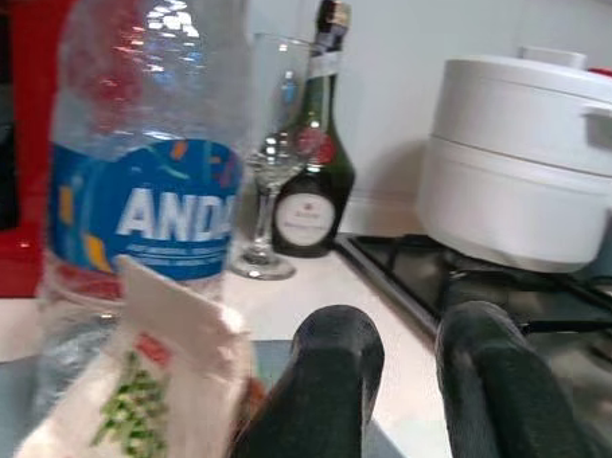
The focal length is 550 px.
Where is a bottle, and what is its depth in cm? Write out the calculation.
Location: (149, 112)
Opposite edges: (51, 178), (236, 191)
Size in pixels = √((236 − 51)² + (191 − 178)²) = 185 px
Actual size ≈ 5.8 cm
Depth = focal length × actual size ÷ size in pixels = 550 × 5.8 ÷ 185 = 17.2 cm
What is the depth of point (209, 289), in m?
0.192
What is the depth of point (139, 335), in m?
0.153
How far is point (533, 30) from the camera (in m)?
0.697
